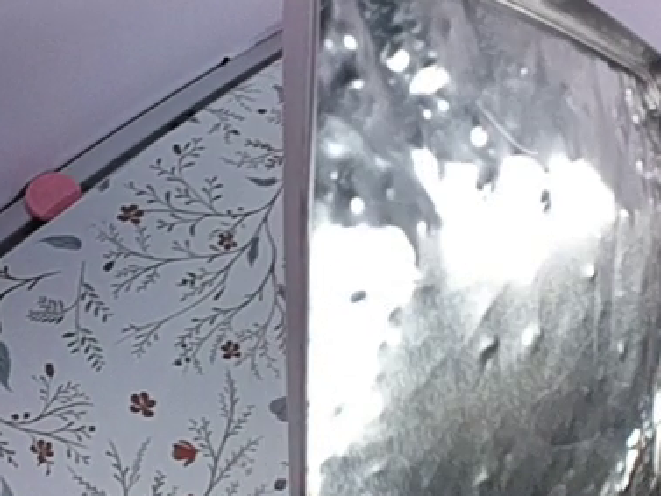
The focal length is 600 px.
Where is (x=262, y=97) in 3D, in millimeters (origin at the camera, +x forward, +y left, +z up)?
(558, 65, 144)

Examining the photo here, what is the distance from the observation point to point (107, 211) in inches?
16.45

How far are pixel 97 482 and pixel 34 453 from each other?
1.62 inches

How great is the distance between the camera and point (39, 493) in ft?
0.97

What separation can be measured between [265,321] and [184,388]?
3.18 inches

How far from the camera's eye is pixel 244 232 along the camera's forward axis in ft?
1.52

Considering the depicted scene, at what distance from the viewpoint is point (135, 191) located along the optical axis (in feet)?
1.44

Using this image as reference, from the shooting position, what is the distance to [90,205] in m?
0.41

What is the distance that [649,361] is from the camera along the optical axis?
0.19 meters

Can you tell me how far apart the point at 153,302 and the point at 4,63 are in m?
0.19

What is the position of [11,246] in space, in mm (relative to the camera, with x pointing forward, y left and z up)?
(372, 219, 0)

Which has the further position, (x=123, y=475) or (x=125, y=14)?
(x=125, y=14)

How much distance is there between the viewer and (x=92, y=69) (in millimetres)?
382

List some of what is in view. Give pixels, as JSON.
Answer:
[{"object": "lid", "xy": [483, 323]}]

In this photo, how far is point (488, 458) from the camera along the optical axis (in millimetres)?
139

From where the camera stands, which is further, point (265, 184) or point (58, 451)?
point (265, 184)

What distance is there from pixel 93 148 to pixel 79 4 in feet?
0.51

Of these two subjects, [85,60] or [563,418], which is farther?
[85,60]
